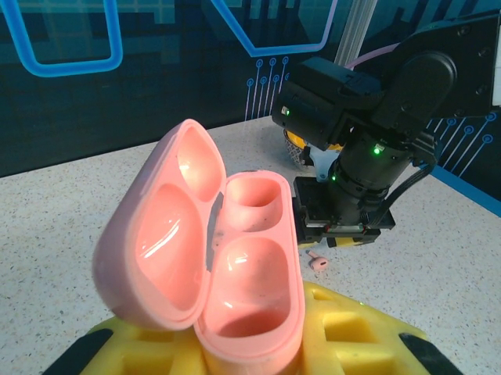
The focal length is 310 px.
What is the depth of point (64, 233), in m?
0.40
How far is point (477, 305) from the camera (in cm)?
39.7
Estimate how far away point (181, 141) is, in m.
0.07
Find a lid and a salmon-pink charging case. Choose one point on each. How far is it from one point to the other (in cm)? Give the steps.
Lid: at (152, 265), depth ≈ 5.3 cm
Salmon-pink charging case: at (197, 248), depth ≈ 6.3 cm
Difference across the image ≈ 0.6 cm
Depth difference = 6.3 - 5.3 = 1.0 cm
Straight-line distance = sqrt(difference across the image^2 + depth difference^2) = sqrt(0.6^2 + 1.0^2) = 1.2 cm
